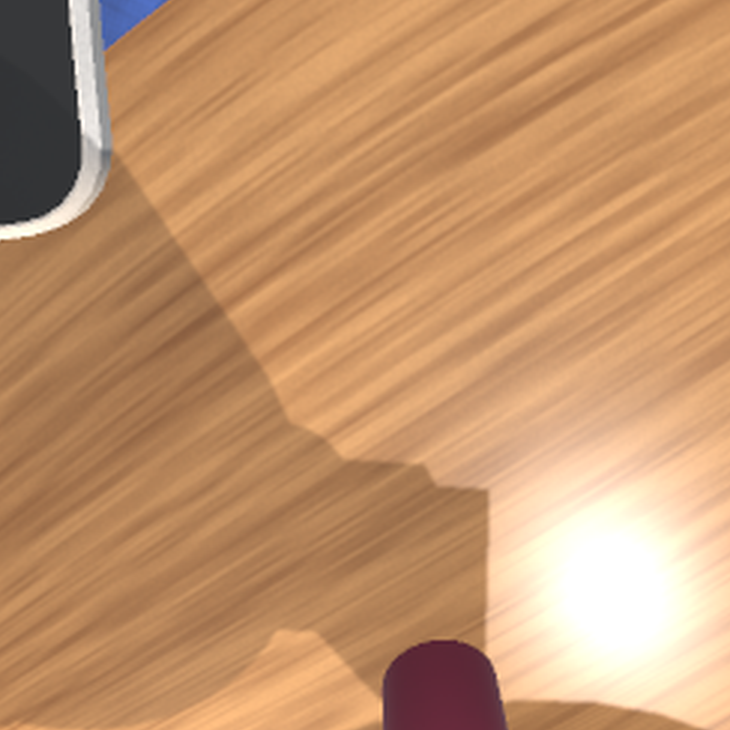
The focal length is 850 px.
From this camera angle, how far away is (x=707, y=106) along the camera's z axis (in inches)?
4.21

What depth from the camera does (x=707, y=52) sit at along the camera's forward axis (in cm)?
10.5

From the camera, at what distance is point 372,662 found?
0.131m

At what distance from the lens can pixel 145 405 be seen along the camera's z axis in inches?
4.66

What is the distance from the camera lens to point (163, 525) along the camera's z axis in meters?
0.124
